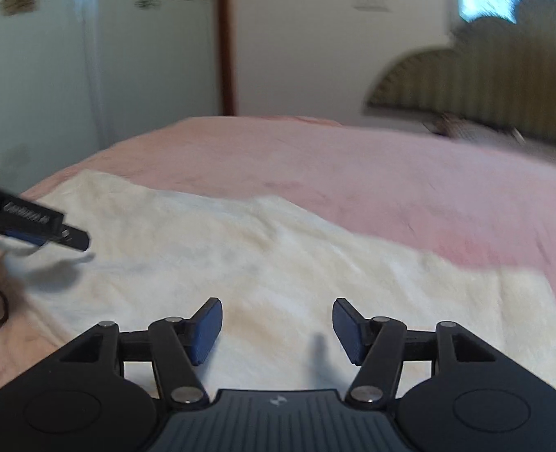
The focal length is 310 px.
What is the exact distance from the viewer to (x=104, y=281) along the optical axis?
8.63 inches

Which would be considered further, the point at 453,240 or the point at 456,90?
the point at 456,90

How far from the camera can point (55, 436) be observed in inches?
1.41

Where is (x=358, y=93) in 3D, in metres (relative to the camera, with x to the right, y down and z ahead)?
(0.386, -0.642, 1.347)

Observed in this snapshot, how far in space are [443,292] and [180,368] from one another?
205 mm

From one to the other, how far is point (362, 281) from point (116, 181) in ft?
1.134

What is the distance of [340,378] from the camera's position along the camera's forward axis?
0.153m

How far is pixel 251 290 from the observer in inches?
8.56

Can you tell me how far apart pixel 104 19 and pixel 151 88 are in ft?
1.267

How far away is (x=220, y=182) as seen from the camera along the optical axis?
41.4 cm

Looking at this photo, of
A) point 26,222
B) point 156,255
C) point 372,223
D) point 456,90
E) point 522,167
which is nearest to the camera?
point 26,222

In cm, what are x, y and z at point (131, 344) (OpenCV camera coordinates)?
(-4.5, 3.6, 8.0)

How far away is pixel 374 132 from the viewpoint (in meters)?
0.666

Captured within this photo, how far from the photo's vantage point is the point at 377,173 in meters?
0.445

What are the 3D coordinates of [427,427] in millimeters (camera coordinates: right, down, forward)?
(28, 37, 42)

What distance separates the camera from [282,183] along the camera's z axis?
0.413 meters

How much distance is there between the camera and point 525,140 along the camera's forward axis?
3.286 ft

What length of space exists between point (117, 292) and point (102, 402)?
187mm

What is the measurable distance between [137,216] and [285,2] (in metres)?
1.488

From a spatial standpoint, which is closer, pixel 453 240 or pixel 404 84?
pixel 453 240

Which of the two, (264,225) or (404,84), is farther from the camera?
(404,84)

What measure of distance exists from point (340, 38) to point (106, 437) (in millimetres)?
1573

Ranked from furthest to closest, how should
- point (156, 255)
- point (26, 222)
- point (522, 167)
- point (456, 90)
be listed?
1. point (456, 90)
2. point (522, 167)
3. point (156, 255)
4. point (26, 222)
